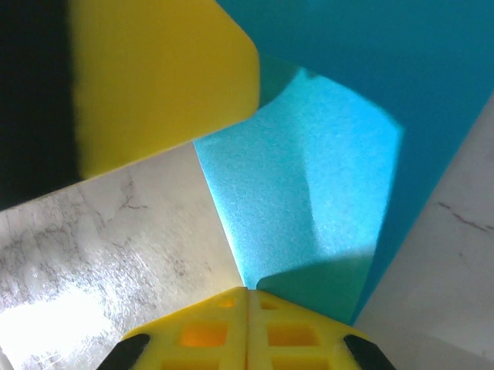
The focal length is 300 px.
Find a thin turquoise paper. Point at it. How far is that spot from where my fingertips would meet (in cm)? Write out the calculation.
Where the fingertips would meet: at (248, 304), depth ≈ 9.3 cm
Thin turquoise paper: at (321, 183), depth ≈ 7.9 cm
Ahead = object depth - fingertip depth = 7.9 - 9.3 = -1.4 cm
Right of the fingertips ≈ 1.9 cm
Down from the fingertips ≈ -3.7 cm
Distance = sqrt(ahead^2 + right^2 + down^2) = sqrt((-1.4)^2 + 1.9^2 + (-3.7)^2) = 4.4 cm
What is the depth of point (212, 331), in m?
0.071
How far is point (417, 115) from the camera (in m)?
0.066
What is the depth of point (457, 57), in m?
0.062
